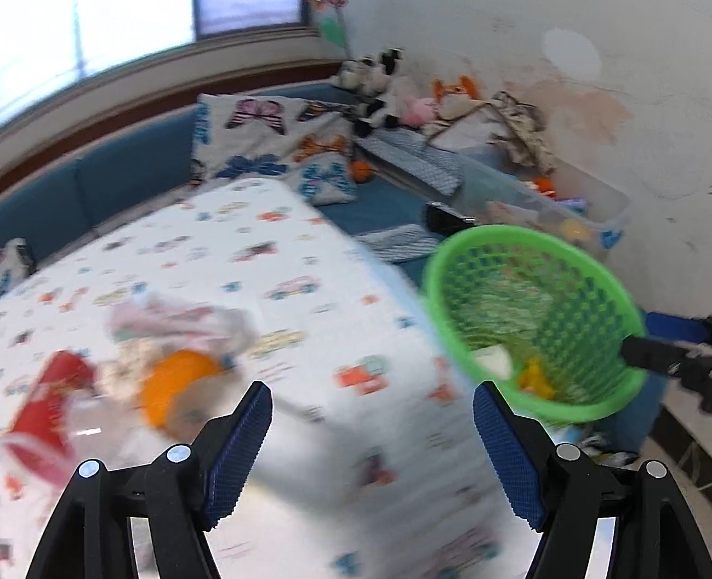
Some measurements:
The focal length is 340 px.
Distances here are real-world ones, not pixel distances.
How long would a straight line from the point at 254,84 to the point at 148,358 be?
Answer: Around 57.6 in, point to point.
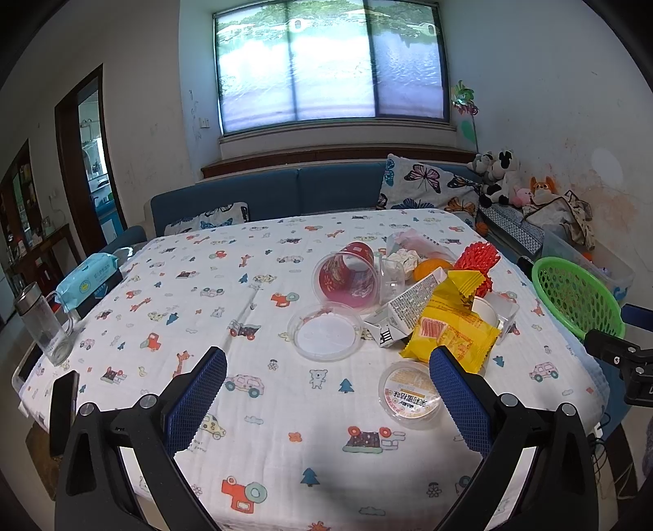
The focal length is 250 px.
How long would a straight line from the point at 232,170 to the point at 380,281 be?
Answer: Around 64.0 in, point to point.
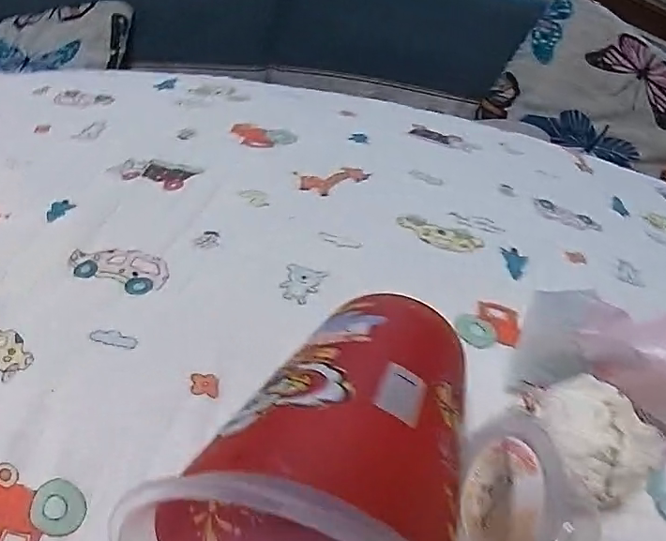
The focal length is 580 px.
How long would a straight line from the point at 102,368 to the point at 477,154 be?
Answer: Around 12.6 in, point to point.
